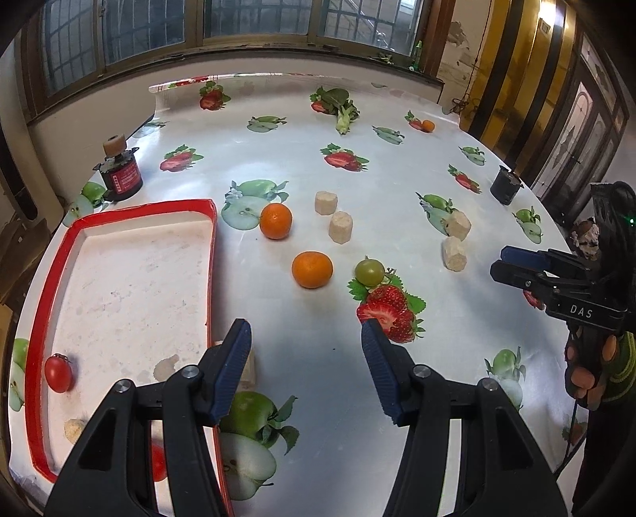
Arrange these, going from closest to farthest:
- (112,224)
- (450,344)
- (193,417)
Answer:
1. (193,417)
2. (450,344)
3. (112,224)

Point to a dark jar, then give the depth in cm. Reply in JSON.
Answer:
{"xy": [121, 177], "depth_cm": 25.1}

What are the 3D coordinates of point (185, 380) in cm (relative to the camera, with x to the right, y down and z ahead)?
(-4.2, 4.2, 7.1)

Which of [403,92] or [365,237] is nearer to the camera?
[365,237]

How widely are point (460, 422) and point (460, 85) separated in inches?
65.99

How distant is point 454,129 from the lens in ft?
1.941

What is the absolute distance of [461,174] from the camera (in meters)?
0.420

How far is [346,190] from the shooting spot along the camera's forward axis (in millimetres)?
319

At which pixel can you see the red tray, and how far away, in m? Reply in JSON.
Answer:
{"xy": [131, 207], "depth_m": 0.222}

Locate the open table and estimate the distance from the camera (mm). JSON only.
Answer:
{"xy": [318, 382], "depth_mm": 174}

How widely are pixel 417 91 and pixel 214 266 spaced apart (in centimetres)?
149.5

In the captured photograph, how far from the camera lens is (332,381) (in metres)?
0.175

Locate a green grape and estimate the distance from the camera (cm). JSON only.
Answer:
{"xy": [370, 271], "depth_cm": 21.9}

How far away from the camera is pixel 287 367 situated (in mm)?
179

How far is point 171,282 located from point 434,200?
372 mm

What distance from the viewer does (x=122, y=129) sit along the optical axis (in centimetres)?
103.0

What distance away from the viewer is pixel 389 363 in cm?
8.3

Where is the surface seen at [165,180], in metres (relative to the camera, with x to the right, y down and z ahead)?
(-0.208, -0.119, 0.306)

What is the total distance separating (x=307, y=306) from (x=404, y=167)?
0.320m

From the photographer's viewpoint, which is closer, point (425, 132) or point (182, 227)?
point (182, 227)

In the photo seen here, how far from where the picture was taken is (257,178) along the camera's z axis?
0.317m
